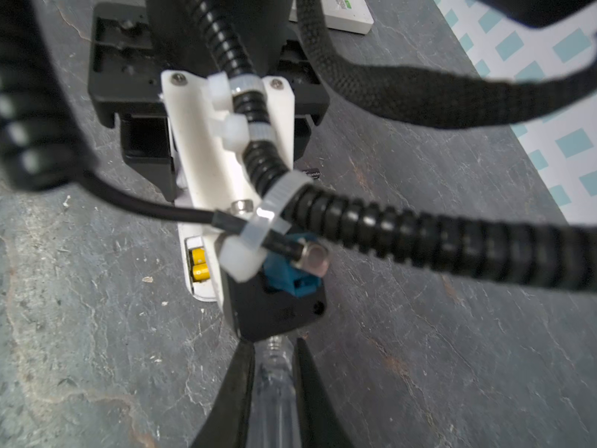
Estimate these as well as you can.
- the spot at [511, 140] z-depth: 42.3 cm
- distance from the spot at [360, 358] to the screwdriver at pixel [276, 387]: 16.0 cm
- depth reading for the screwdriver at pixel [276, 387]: 7.2 cm
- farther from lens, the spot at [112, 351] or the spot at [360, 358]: the spot at [360, 358]
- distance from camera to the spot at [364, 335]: 21.9 cm
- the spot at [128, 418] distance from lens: 14.0 cm
